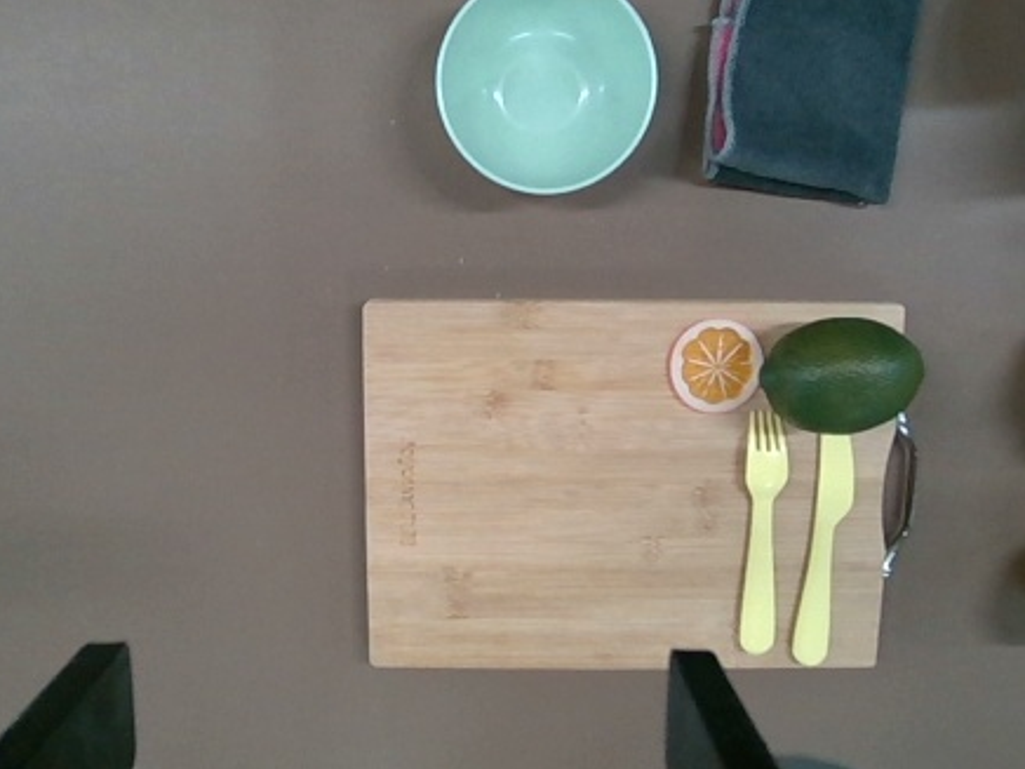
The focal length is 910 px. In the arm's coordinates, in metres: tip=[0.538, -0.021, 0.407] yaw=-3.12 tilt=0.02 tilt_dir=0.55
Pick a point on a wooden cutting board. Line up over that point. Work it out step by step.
Wooden cutting board: at (558, 478)
Going straight down, the gripper lands at: (458, 355)
Gap right in the image ≈ 0.061 m
Gap up in the image ≈ -0.078 m
Image right, in the arm's axes = (cos(yaw), sin(yaw)) = (cos(-3.12), sin(-3.12)) = (-1.000, -0.022)
Image up, in the arm's axes = (-sin(yaw), cos(yaw)) = (0.022, -1.000)
Move = gap right × image right + gap up × image up = 0.061 × (-1.000, -0.022) + (-0.078) × (0.022, -1.000) = (-0.063, 0.077) m
Goal = tip + move = (0.538, -0.021) + (-0.063, 0.077) = (0.475, 0.056) m
Distance to move = √((-0.063)² + 0.077²) = 0.099 m
Lined up before the move (within 0.02 m)? 0.099 ≥ 0.02, so no
